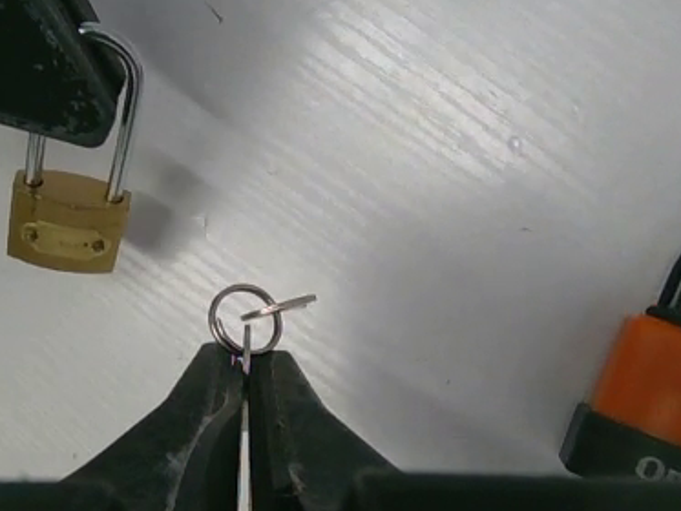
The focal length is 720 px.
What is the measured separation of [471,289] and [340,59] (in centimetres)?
7.5

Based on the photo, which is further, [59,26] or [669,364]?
[669,364]

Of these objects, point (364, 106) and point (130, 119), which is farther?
point (364, 106)

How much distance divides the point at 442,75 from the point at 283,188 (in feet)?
0.18

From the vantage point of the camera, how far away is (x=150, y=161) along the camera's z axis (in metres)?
0.22

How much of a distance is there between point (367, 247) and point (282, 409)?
10.9 cm

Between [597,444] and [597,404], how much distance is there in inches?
0.43

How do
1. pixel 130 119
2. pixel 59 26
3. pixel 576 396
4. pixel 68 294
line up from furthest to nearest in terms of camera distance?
pixel 68 294
pixel 576 396
pixel 130 119
pixel 59 26

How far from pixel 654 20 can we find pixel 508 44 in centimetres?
3.6

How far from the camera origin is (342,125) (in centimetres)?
20.7

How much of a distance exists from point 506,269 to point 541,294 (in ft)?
0.04

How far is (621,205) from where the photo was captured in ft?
0.64

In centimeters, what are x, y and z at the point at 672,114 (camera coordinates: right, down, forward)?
(8.4, -3.6, 19.3)

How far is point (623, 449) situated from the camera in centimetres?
17.8

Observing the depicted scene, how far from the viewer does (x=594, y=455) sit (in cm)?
18.1

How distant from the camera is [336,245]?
0.21 meters

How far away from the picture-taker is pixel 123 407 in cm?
22.5

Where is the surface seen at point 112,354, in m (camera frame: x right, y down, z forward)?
(-0.074, 0.032, 0.224)

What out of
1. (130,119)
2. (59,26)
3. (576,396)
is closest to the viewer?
(59,26)

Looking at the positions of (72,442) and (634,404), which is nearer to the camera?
(634,404)

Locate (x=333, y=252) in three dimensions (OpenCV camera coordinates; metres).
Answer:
(-0.003, -0.001, 0.210)

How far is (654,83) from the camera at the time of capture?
19.3cm

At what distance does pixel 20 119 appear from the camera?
0.15 meters
